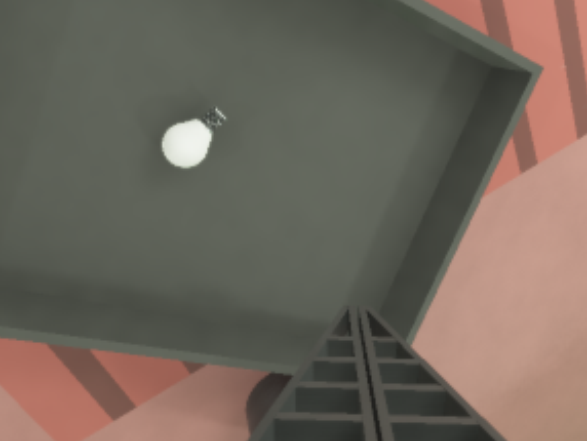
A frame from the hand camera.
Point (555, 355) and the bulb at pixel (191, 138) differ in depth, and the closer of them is the bulb at pixel (191, 138).
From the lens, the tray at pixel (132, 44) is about 28.2 centimeters away.
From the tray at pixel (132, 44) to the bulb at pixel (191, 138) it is 5.8 centimeters.
